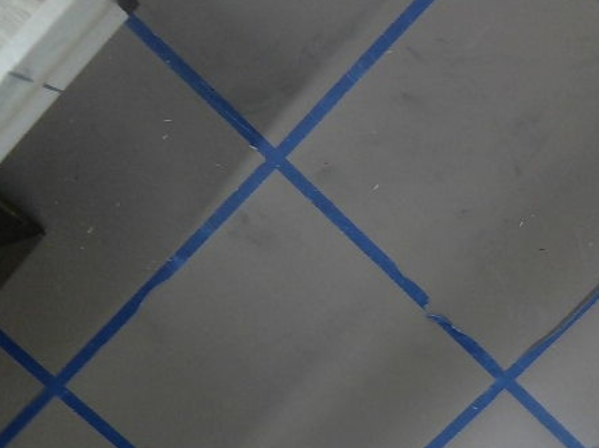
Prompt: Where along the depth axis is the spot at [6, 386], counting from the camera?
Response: 48.4 cm, roughly.

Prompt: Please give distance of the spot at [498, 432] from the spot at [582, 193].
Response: Close to 19.1 cm.

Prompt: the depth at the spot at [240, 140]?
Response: That's 45.0 cm.

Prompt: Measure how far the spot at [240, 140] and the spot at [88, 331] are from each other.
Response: Around 18.2 cm.

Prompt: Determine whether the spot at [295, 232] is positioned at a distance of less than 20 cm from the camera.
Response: no

